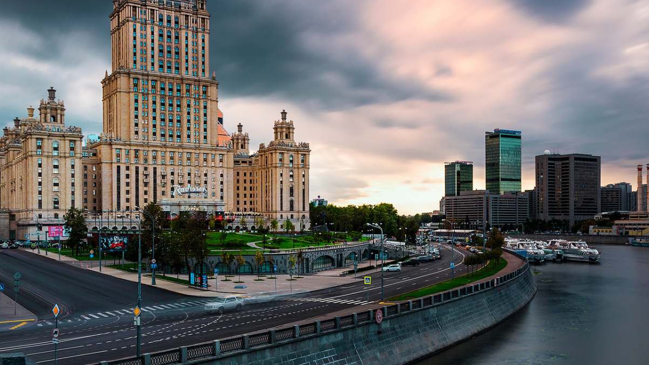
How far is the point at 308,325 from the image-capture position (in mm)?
37702

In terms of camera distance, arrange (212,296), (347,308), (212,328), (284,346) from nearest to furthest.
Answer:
1. (284,346)
2. (212,328)
3. (347,308)
4. (212,296)

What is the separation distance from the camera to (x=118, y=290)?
6669 cm

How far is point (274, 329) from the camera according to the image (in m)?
35.2

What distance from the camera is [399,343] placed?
44943mm

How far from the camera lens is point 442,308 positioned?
2020 inches

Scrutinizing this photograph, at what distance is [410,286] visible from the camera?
69124 mm

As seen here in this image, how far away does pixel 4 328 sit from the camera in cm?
4658

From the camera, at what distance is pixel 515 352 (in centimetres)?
4899

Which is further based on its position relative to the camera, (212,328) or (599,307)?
(599,307)

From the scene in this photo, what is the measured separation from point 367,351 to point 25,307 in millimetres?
34877

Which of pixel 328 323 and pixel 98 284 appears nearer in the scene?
pixel 328 323

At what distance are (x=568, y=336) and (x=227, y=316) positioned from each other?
33.9 meters

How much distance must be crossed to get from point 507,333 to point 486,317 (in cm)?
276

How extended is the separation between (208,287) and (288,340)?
117ft

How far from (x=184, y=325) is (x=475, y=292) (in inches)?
1205

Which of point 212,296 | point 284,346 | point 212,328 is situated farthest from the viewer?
point 212,296

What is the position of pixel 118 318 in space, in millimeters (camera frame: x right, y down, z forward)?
(-16993, 11421, 48905)

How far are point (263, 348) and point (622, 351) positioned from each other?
3486 centimetres

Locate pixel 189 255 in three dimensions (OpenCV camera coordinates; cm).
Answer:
(-1854, 1032, 8007)

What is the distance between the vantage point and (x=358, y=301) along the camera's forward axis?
56376mm

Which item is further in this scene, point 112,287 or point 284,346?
point 112,287

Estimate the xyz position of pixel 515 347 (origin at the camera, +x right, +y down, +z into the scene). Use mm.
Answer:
(18233, 15733, 50863)
